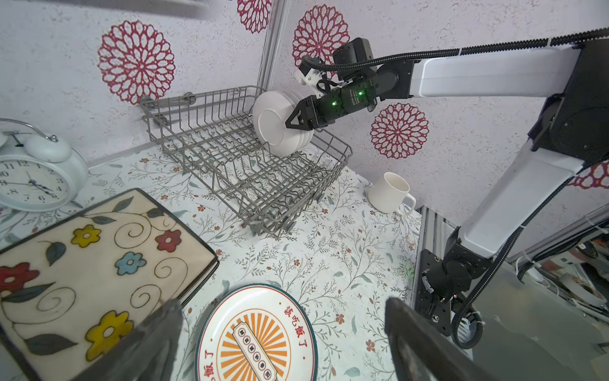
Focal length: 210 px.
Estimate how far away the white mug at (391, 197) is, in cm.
59.3
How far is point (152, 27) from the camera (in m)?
0.47
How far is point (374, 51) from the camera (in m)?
0.65
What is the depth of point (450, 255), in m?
0.43
